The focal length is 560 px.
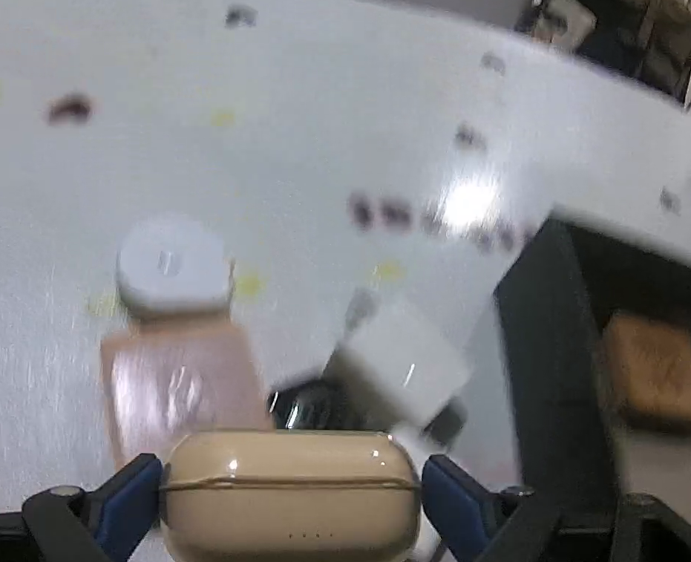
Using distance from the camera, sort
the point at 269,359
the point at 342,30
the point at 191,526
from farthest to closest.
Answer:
1. the point at 342,30
2. the point at 269,359
3. the point at 191,526

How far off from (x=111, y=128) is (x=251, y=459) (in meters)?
0.266

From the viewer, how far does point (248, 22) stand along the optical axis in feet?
1.445

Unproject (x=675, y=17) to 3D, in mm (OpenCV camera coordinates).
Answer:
(795, -641, 1039)

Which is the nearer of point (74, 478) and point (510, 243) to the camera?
point (74, 478)

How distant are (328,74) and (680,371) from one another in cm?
33.0

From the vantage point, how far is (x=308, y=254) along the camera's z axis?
293 mm

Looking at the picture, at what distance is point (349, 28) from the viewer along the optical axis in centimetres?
48.3

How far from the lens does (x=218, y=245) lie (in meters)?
0.258

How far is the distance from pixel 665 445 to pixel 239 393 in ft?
0.831

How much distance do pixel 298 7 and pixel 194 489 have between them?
48.4cm

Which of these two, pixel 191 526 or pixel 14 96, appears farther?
pixel 14 96

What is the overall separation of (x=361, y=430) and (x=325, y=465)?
107 mm

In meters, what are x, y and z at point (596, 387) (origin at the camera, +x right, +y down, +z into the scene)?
(0.103, 0.041, 0.207)

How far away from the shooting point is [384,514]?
12.0cm

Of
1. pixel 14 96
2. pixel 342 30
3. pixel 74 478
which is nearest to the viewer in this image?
pixel 74 478

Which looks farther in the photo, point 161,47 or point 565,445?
point 161,47

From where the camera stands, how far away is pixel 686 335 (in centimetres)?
32.4

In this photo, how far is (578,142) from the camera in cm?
47.9

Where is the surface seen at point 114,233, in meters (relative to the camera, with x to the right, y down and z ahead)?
(-0.117, -0.026, 0.265)

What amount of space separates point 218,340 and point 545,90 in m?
0.459

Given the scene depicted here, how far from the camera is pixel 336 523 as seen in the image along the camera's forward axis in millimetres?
116

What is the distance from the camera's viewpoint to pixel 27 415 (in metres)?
0.195
